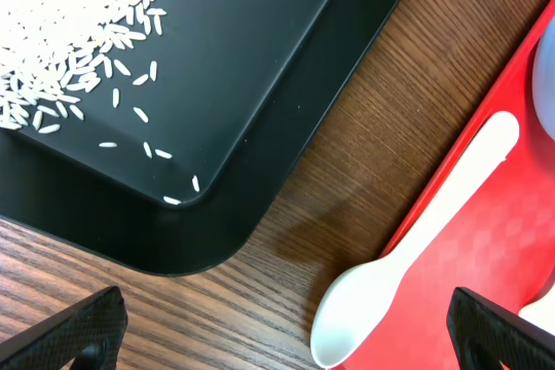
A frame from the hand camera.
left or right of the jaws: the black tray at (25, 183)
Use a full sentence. Relative to the end effector, the black tray at (25, 183) falls on the left.
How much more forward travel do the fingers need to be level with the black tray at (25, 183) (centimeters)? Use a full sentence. For the fingertips to be even with the black tray at (25, 183), the arm must advance 1.9 cm.
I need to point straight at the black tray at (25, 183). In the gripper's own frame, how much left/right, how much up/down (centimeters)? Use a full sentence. The alignment correction needed for the black tray at (25, 183) in gripper coordinates is 7.9 cm to the left and 2.9 cm up.
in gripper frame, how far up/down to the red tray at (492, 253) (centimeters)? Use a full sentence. For the arm to point straight at the red tray at (492, 253), its up/down shift in the gripper's frame is 5.7 cm down.
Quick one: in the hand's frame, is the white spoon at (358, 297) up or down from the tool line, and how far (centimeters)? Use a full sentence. The up/down move of the end effector in its own frame that lines it up with the white spoon at (358, 297) is 5.4 cm down.
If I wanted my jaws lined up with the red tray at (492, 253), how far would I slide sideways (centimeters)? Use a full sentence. For the fingers to line up with the red tray at (492, 253), the hand should shift 12.8 cm to the right.
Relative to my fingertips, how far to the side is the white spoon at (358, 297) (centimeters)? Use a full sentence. Measured left/right from the fingertips, the white spoon at (358, 297) sits 3.6 cm to the right.
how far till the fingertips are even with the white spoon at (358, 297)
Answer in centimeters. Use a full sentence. Only counting the approach direction, the white spoon at (358, 297) is forward of the fingertip plane by 5.8 cm.
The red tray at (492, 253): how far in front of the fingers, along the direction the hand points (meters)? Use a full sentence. Along the tool axis, the red tray at (492, 253) sits beyond the tool tip by 0.097 m.
